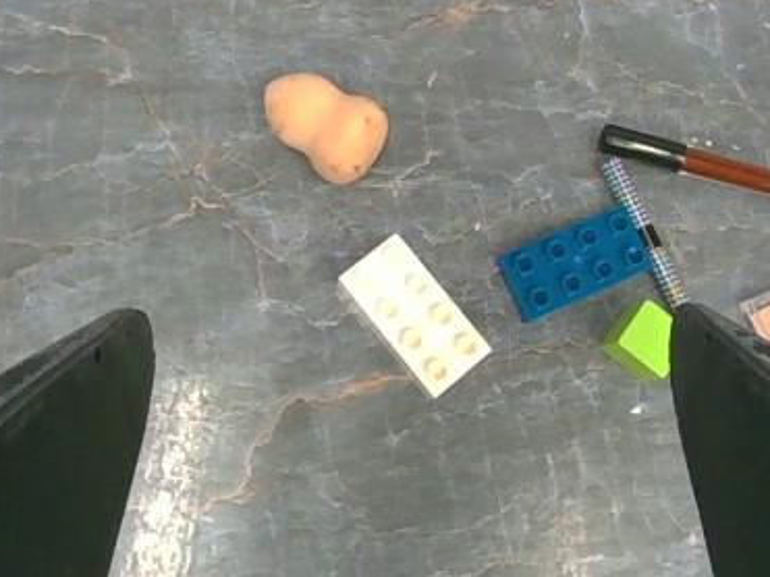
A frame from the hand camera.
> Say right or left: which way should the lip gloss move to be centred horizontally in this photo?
left
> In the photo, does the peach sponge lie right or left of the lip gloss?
left
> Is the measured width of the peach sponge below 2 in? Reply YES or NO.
YES.
